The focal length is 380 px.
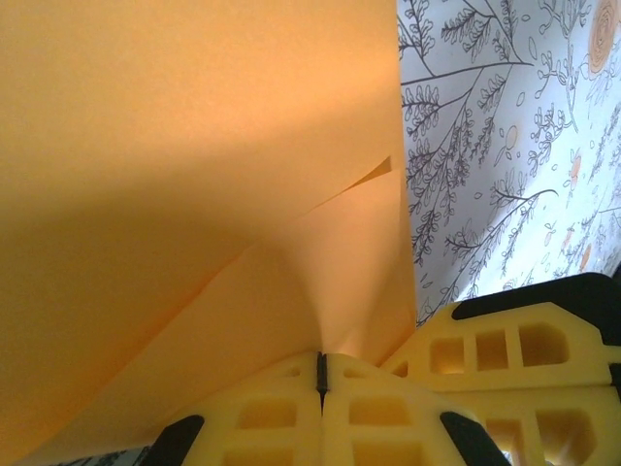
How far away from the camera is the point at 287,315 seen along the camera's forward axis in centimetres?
8.2

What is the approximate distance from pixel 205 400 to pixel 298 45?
0.218 feet

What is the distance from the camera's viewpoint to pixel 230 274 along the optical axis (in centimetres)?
7.0

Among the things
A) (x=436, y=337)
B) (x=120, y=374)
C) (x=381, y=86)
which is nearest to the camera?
(x=120, y=374)

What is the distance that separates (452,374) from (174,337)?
7.0cm

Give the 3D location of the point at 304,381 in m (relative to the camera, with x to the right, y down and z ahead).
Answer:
(-0.002, 0.029, 0.075)

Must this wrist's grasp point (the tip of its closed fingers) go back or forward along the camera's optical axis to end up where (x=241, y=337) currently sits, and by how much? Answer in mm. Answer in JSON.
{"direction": "back", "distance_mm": 19}

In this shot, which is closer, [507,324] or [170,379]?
[170,379]

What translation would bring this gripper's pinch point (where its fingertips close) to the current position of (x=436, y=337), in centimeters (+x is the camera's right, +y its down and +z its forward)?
(3.3, -0.5, 1.2)

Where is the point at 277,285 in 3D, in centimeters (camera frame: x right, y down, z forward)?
(-0.7, 1.1, 7.9)

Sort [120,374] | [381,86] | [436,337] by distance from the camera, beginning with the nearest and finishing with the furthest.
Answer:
[120,374] → [381,86] → [436,337]

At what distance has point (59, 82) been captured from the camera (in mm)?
46

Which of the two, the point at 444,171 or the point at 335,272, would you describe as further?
the point at 444,171

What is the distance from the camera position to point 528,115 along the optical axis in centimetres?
14.5

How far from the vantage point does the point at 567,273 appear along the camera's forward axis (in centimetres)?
25.2

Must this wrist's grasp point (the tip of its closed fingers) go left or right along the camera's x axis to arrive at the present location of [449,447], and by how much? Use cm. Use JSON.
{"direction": "right", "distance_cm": 1.8}

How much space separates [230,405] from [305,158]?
0.157ft

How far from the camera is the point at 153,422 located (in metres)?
0.07

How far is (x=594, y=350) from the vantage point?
0.08 metres

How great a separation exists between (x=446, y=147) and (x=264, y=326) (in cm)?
7.5

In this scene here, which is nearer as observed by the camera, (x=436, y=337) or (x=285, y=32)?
(x=285, y=32)

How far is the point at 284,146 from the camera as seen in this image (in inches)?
2.76

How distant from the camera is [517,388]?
0.276 feet

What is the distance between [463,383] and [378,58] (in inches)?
3.12

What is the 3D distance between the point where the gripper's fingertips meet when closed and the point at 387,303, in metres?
0.03

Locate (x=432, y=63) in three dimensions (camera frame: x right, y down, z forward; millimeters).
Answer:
(31, -44, 97)

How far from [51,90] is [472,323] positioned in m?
0.10
